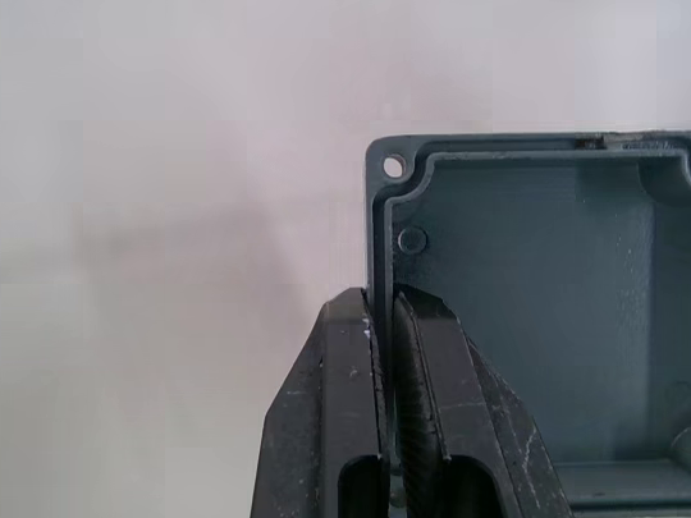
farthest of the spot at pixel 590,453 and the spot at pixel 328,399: spot at pixel 590,453
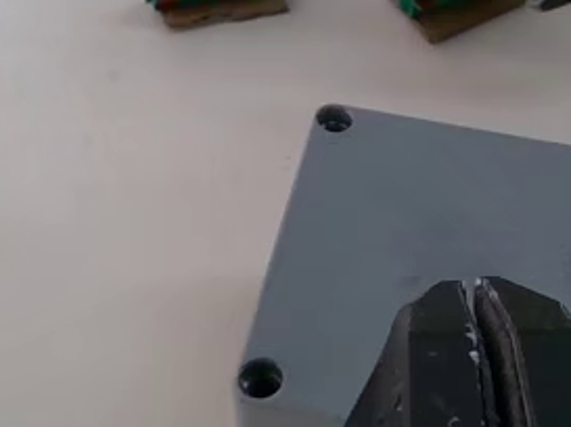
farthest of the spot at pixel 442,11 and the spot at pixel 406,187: spot at pixel 442,11
